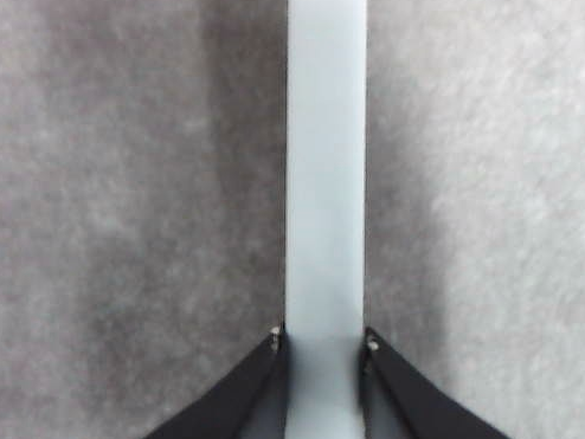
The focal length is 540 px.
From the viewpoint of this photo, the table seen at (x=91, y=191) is 14.5 cm away.
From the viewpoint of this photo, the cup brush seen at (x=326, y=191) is 11.8 cm away.
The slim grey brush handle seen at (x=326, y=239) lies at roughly 11.8 cm from the camera.
